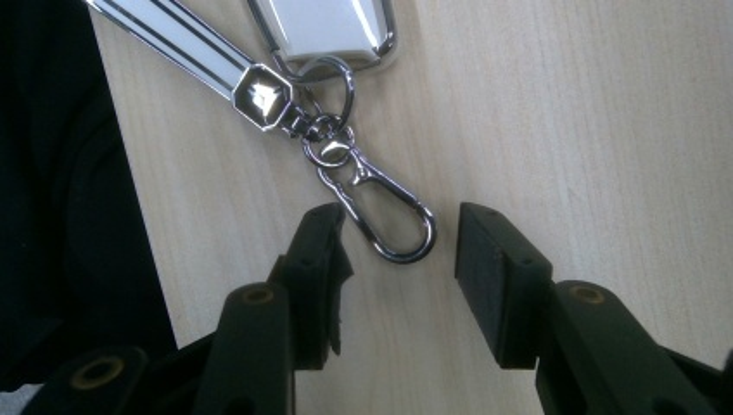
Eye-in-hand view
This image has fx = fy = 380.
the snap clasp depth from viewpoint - 12.3 cm
